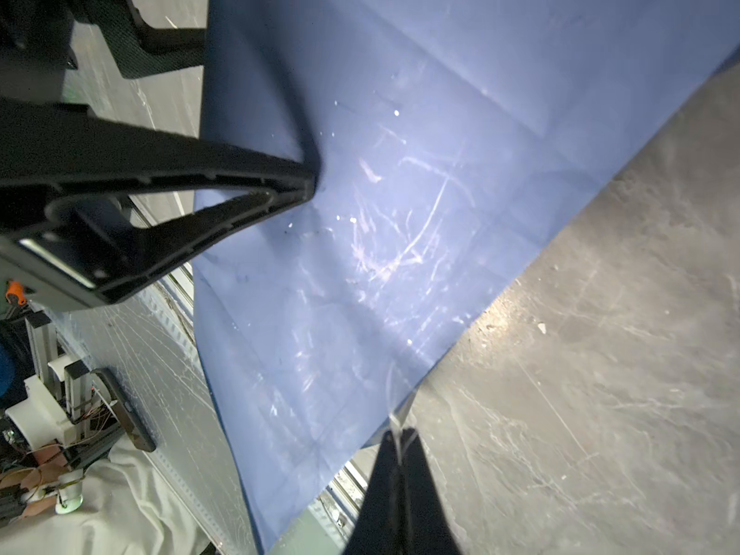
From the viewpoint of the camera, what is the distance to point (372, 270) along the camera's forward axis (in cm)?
11.1

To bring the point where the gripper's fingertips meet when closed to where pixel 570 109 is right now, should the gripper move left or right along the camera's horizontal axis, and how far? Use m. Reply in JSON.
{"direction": "right", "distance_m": 0.036}

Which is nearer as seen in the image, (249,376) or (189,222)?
(189,222)

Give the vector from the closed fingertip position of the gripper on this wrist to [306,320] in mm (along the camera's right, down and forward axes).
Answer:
(-34, -31, 39)

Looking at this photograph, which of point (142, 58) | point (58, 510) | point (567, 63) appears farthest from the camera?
point (58, 510)

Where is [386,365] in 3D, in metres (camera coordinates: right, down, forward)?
(0.007, 0.031, 0.118)

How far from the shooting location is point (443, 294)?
0.098 meters

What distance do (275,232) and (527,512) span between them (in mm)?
248

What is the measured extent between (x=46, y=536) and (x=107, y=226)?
1.032m

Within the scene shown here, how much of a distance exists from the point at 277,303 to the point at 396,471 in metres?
0.087

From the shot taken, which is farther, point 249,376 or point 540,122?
point 249,376

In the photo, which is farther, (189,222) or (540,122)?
(189,222)

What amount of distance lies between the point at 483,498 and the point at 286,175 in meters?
0.260

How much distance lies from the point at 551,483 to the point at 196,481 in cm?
61.9

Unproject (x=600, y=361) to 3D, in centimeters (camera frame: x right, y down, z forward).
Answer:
(12.1, 4.1, 15.3)

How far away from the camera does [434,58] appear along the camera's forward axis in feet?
0.246

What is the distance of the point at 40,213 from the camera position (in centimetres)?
7.2

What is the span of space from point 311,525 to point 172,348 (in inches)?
10.95

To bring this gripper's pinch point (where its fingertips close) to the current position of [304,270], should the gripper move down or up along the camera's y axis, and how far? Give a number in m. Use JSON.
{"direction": "up", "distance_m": 0.051}

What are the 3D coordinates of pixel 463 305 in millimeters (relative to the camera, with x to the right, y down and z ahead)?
(30, 8, 96)

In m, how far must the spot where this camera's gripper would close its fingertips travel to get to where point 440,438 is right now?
0.163

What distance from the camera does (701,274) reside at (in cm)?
11.7

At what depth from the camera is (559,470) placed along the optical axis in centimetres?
19.0

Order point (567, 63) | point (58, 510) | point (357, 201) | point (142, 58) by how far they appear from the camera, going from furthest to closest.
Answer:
point (58, 510) > point (142, 58) > point (357, 201) > point (567, 63)

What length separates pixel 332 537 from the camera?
39.1cm

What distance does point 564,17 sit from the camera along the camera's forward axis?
0.191 ft

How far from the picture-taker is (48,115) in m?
0.071
